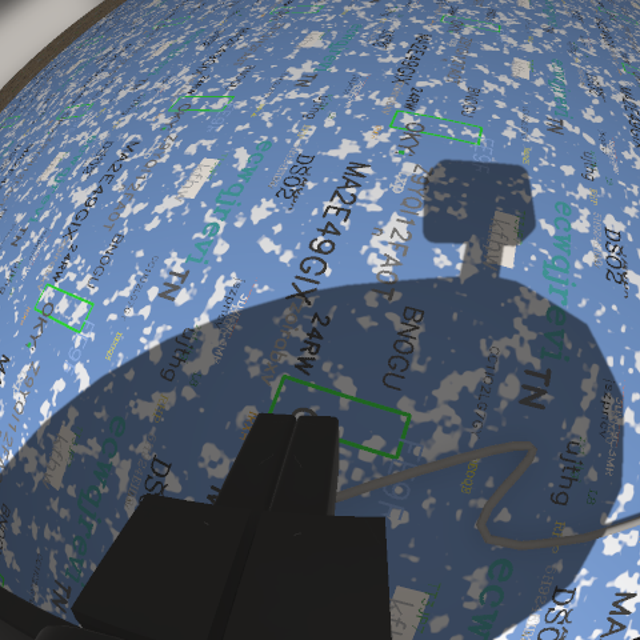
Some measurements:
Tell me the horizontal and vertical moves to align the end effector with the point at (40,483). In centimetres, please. 15.4 centimetres to the left, 5.8 centimetres down
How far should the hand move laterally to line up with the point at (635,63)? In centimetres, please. 29.1 centimetres to the right
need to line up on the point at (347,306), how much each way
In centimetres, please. 1.2 centimetres to the right, 2.5 centimetres up
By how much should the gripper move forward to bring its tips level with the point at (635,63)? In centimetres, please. approx. 22.6 centimetres
